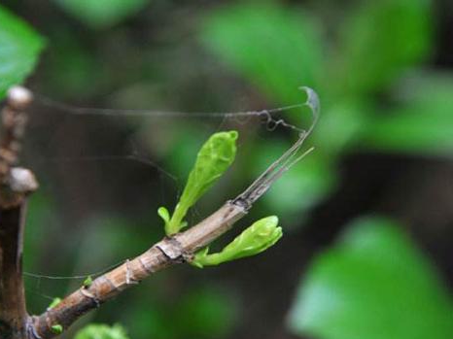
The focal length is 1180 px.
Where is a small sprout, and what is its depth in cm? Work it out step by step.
Position in the image: (202, 177)
Edges: (165, 233), (233, 130)
Apparent size = sqrt((233 - 165)^2 + (233 - 130)^2) = 123 px
True size ≈ 2.2 cm
Distance from the camera = focal length * true size / apparent size = 1180 * 2.2 / 123 = 21.1 cm
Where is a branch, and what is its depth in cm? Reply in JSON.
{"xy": [168, 247], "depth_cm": 19.9}
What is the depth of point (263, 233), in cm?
20.7
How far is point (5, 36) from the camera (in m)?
0.291
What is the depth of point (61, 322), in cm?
20.2
